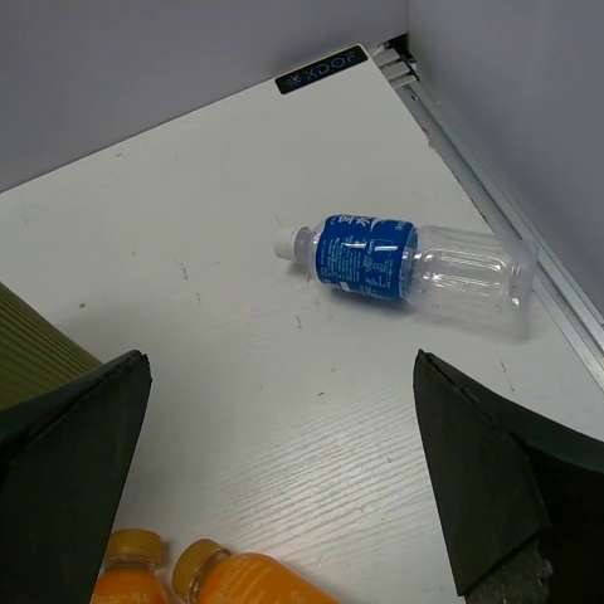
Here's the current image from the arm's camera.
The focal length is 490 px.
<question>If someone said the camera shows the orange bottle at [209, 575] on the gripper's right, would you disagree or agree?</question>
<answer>Disagree.</answer>
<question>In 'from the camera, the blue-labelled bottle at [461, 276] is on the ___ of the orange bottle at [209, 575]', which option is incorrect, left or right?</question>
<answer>Left.</answer>
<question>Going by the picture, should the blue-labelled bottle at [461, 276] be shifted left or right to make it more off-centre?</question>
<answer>Right.</answer>
